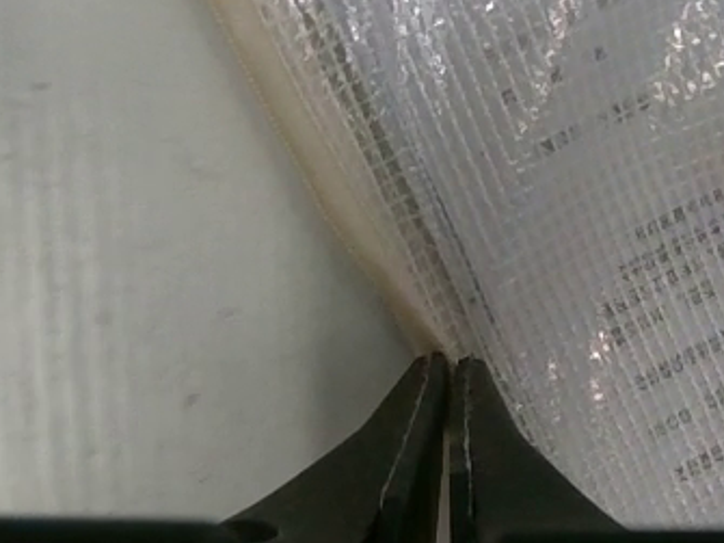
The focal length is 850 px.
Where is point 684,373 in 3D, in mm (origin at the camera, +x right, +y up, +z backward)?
(60, -19, -152)

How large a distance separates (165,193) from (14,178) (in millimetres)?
23

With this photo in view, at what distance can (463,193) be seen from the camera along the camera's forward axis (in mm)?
146

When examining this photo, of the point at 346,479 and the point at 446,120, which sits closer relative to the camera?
the point at 346,479

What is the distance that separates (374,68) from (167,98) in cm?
3.4

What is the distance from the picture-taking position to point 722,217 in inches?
5.86

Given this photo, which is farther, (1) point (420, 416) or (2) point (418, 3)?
(2) point (418, 3)

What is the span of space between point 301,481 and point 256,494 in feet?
0.207

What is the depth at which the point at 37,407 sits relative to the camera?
149 mm

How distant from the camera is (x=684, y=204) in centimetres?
14.8

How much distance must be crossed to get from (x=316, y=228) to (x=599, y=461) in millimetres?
67

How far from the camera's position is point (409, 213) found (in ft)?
0.478

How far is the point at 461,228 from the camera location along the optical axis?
14.6 cm

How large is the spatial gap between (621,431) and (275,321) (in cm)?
6.6

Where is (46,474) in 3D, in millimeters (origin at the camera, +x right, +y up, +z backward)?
(-52, -34, -150)

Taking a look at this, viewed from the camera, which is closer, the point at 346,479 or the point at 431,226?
the point at 346,479

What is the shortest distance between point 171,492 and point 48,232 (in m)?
0.048

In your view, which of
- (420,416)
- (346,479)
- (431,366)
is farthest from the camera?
(431,366)

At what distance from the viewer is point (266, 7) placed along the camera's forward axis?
5.55 inches

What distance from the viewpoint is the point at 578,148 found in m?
0.146

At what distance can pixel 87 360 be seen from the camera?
149mm

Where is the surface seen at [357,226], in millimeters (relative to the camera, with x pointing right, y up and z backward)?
(0, 8, -146)

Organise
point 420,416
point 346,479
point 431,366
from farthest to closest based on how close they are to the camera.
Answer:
point 431,366, point 420,416, point 346,479
